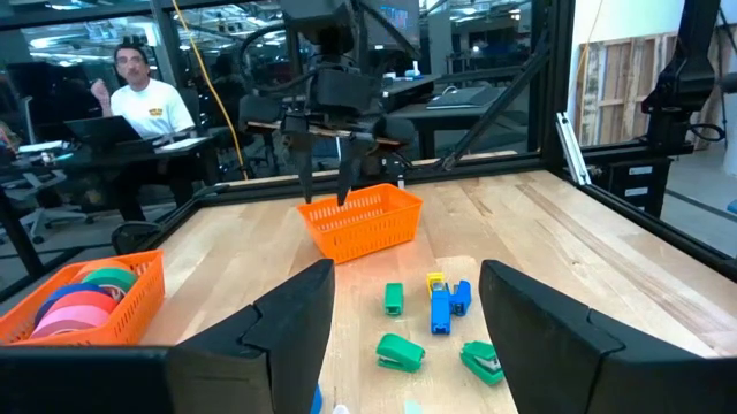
Operator: What's the distance between point 221,175 and the person at 144,98?
A: 1.3 ft B: 1.9 ft C: 0.6 ft D: 0.9 ft
Robot: B: 1.9 ft
Operator: Depth estimate for point 30,257, please.
A: 6.0 ft B: 20.6 ft C: 13.7 ft D: 9.0 ft
Robot: D: 9.0 ft
Operator: Need depth of point 620,43 from the camera.
A: 4.3 ft B: 9.5 ft C: 2.9 ft D: 6.4 ft
Robot: B: 9.5 ft
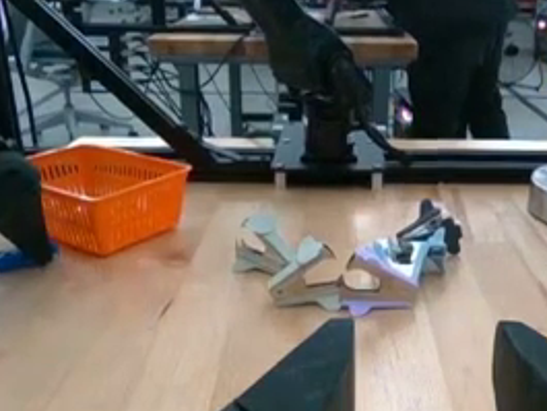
Operator: What's the distance between point 19,166 and point 531,91?
A: 9.9 ft B: 14.1 ft
Robot: B: 14.1 ft
Operator: Depth estimate for point 405,407, please.
A: 2.6 ft B: 0.6 ft C: 1.2 ft D: 0.3 ft
Robot: C: 1.2 ft
Operator: Need depth of point 149,343 from the camera.
A: 1.5 ft B: 3.2 ft
Robot: A: 1.5 ft
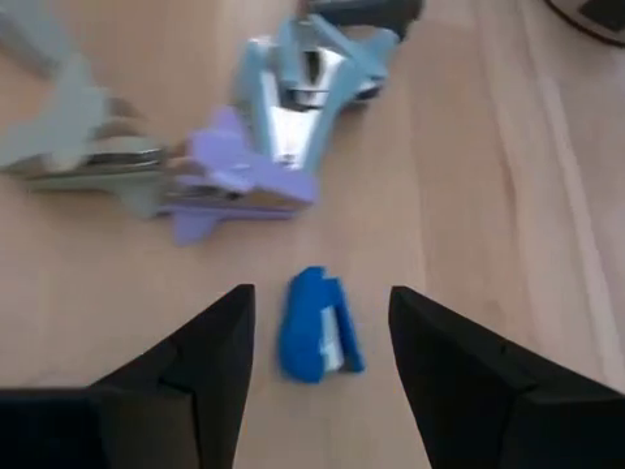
Operator: What's the distance between point 431,150 and the small blue stapler at 315,330?
A: 0.2 ft B: 0.4 ft
Robot: B: 0.4 ft
Operator: Depth estimate for the small blue stapler at 315,330, please.
A: 0.5 ft B: 0.2 ft C: 0.3 ft D: 0.7 ft
Robot: A: 0.5 ft
Operator: Need depth of point 431,150 from the camera.
A: 0.7 ft B: 1.1 ft
Robot: A: 0.7 ft
